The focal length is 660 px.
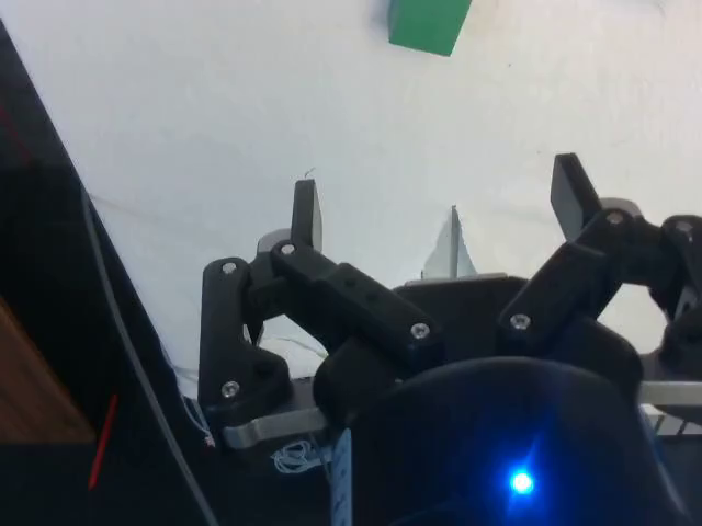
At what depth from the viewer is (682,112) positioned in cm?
61.1

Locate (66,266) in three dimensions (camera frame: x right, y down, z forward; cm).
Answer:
(-52.9, -1.5, 124.0)

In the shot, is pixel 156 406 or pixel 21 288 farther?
pixel 21 288

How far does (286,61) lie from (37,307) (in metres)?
0.846

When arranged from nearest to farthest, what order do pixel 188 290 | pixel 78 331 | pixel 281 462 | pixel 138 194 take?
pixel 138 194 → pixel 188 290 → pixel 281 462 → pixel 78 331

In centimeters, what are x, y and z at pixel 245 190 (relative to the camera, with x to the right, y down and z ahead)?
(-11.2, -8.8, 68.9)

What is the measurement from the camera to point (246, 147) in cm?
64.8

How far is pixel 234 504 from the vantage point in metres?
1.146

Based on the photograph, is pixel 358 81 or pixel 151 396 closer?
pixel 358 81

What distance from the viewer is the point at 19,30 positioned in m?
0.566

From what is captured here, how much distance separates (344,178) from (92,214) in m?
0.299

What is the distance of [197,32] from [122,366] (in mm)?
830

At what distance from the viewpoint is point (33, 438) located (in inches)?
46.08

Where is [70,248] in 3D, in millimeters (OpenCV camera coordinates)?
(-525, -49, 1249)

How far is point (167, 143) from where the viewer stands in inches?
25.45

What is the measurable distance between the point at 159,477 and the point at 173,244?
1.881 feet

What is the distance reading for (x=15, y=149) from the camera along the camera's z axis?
1246 mm

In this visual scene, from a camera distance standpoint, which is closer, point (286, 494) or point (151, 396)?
point (151, 396)

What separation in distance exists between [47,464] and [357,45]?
0.956m

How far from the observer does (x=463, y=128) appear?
0.628m

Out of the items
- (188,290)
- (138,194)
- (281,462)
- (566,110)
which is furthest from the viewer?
(281,462)

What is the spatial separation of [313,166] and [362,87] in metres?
0.101

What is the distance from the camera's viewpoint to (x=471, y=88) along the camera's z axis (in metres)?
0.596
